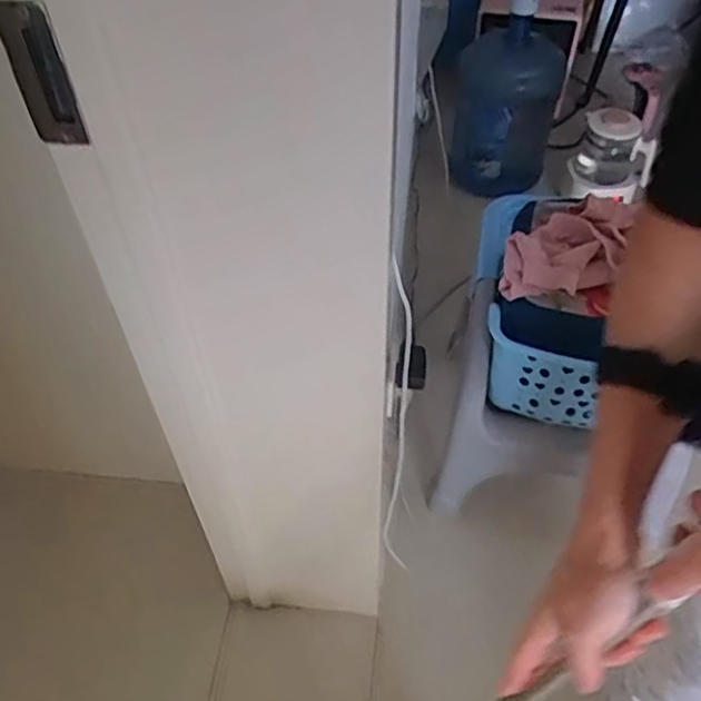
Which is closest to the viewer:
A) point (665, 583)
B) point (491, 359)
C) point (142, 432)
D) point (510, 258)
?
point (665, 583)

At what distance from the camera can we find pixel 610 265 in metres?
0.928

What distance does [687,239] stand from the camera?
39.8 cm

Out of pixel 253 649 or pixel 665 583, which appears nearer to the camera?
pixel 665 583

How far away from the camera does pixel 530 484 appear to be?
1.202 metres

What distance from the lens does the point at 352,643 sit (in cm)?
109.8

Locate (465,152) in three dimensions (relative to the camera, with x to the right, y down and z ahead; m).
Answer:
(0.271, -0.465, 1.602)

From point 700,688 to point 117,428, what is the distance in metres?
0.975

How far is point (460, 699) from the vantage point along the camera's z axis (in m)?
1.052

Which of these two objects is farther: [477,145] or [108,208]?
[477,145]

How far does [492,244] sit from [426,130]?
351 mm

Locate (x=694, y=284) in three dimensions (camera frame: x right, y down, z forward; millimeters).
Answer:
(205, -39, 405)

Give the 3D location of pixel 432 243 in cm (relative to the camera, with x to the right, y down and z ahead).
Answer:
(19.5, -25.6, 162.3)

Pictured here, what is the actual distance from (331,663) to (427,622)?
6.72 inches

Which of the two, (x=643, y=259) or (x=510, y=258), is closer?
(x=643, y=259)

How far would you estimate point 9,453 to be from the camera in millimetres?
1219

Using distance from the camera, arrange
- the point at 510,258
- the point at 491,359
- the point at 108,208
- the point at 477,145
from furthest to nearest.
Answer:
the point at 477,145 > the point at 491,359 > the point at 510,258 > the point at 108,208

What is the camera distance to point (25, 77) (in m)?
0.453

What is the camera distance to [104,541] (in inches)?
49.95

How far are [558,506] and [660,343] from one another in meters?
0.838

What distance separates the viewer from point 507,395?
1.043 m

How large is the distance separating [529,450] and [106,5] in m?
0.857

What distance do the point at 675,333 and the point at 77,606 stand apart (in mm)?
1124
